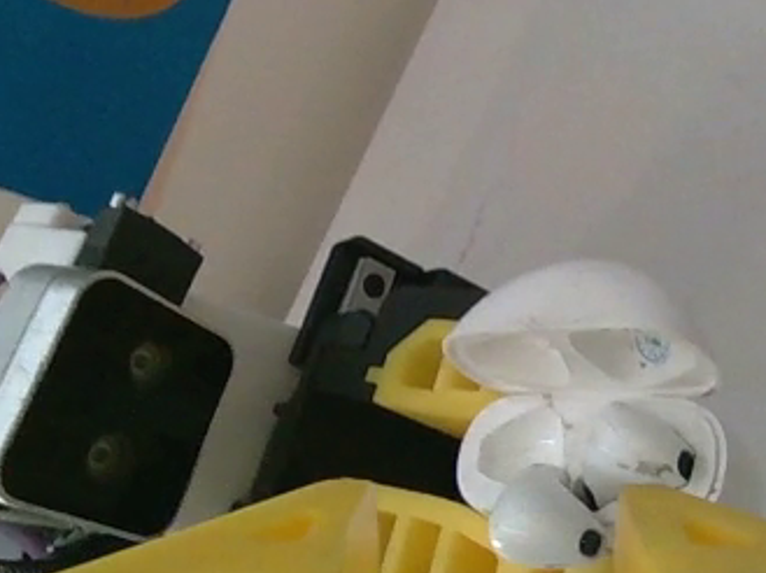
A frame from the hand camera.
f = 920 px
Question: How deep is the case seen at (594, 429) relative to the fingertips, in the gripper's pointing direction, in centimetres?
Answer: 3.8

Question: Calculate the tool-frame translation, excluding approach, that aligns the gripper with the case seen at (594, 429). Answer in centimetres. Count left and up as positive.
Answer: (-1.5, -2.0)

